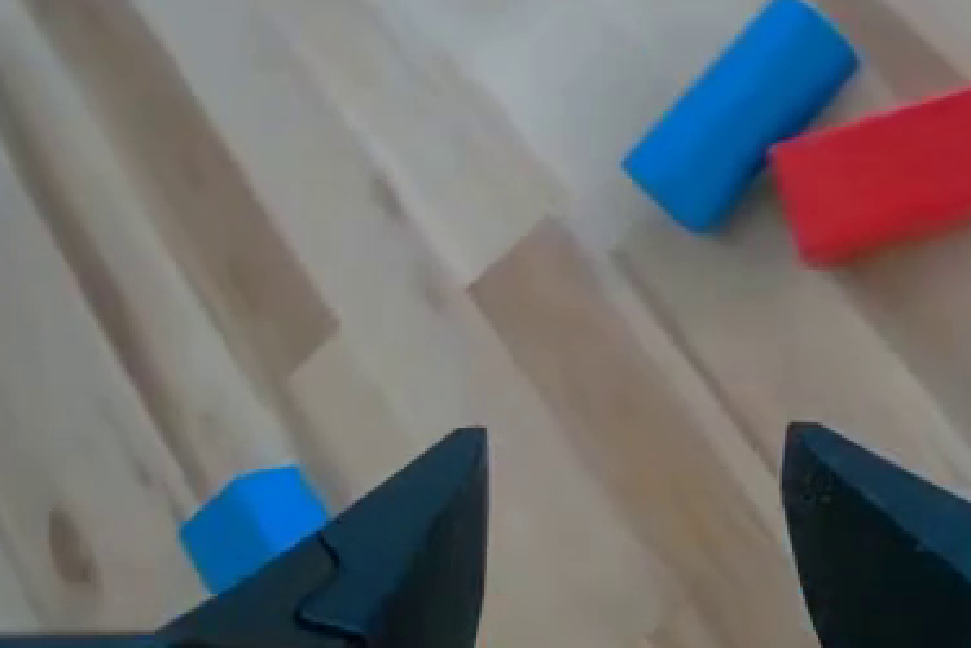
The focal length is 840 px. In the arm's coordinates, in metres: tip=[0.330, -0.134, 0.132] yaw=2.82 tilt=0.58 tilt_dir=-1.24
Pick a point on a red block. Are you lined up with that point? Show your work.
Red block: pixel (912, 167)
Where the gripper would land: (785, 426)
Gap right in the image: about 0.035 m
Gap up in the image: about 0.063 m
Image right, in the arm's axes = (cos(yaw), sin(yaw)) = (cos(2.82), sin(2.82)) = (-0.949, 0.316)
Image up, in the arm's axes = (-sin(yaw), cos(yaw)) = (-0.316, -0.949)
Move = gap right * image right + gap up * image up = 0.035 * (-0.949, 0.316) + 0.063 * (-0.316, -0.949) = (-0.053, -0.049) m
New position = tip + move = (0.330, -0.134) + (-0.053, -0.049) = (0.277, -0.183) m
Length of the move = sqrt((-0.053)^2 + (-0.049)^2) = 0.072 m
Lined up (within 0.02 m)? 0.072 >= 0.02, so no
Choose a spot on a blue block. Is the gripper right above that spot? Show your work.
Blue block: pixel (736, 76)
Where the gripper would land: (785, 426)
Gap right in the image: about -0.007 m
Gap up in the image: about 0.091 m
Image right, in the arm's axes = (cos(yaw), sin(yaw)) = (cos(2.82), sin(2.82)) = (-0.949, 0.316)
Image up, in the arm's axes = (-sin(yaw), cos(yaw)) = (-0.316, -0.949)
Move = gap right * image right + gap up * image up = -0.007 * (-0.949, 0.316) + 0.091 * (-0.316, -0.949) = (-0.022, -0.089) m
New position = tip + move = (0.330, -0.134) + (-0.022, -0.089) = (0.308, -0.223) m
Length of the move = sqrt((-0.022)^2 + (-0.089)^2) = 0.092 m
Lined up (within 0.02 m)? 0.092 >= 0.02, so no
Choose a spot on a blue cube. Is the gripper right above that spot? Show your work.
Blue cube: pixel (252, 527)
Where the gripper would land: (785, 426)
Gap right in the image: about -0.162 m
Gap up in the image: about -0.034 m
Image right, in the arm's axes = (cos(yaw), sin(yaw)) = (cos(2.82), sin(2.82)) = (-0.949, 0.316)
Image up, in the arm's axes = (-sin(yaw), cos(yaw)) = (-0.316, -0.949)
Move = gap right * image right + gap up * image up = -0.162 * (-0.949, 0.316) + (-0.034) * (-0.316, -0.949) = (0.164, -0.019) m
New position = tip + move = (0.330, -0.134) + (0.164, -0.019) = (0.494, -0.153) m
Length of the move = sqrt(0.164^2 + (-0.019)^2) = 0.165 m
Lined up (within 0.02 m)? 0.165 >= 0.02, so no
